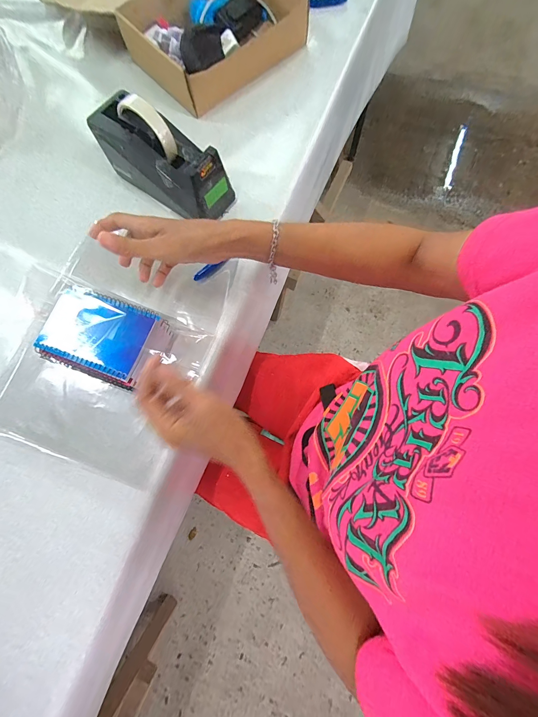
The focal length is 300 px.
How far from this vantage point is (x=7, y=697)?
1.029 feet

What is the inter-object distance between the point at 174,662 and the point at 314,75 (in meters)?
1.54

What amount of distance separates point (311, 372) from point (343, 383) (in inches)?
2.48

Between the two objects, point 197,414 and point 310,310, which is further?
point 310,310

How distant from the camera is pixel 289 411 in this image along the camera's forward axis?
0.52 m

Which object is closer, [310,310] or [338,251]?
[338,251]

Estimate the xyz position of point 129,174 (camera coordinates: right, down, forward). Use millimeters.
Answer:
(-213, -282, 466)

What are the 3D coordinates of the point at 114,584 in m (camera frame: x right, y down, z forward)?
(-0.175, 0.256, 0.344)

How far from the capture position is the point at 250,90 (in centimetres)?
53.4

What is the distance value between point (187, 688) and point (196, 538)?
393 millimetres

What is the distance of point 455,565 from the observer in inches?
6.33

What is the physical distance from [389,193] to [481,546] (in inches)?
59.05

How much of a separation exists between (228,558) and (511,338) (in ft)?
3.66

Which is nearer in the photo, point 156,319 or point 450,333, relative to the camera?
point 450,333

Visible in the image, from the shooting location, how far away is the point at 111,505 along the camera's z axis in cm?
36.1

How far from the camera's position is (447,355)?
23.6cm

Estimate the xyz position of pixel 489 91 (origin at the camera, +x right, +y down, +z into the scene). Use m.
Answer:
(1.023, -1.235, 1.410)

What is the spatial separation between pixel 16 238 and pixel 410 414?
600 millimetres

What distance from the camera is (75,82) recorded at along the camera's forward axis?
1.865 ft

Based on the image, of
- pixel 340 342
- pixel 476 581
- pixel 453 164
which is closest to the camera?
pixel 476 581

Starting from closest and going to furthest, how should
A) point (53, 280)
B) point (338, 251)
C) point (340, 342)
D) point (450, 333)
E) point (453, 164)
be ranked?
point (450, 333) < point (338, 251) < point (53, 280) < point (340, 342) < point (453, 164)

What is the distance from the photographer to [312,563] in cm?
28.9

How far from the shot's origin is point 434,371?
240 mm
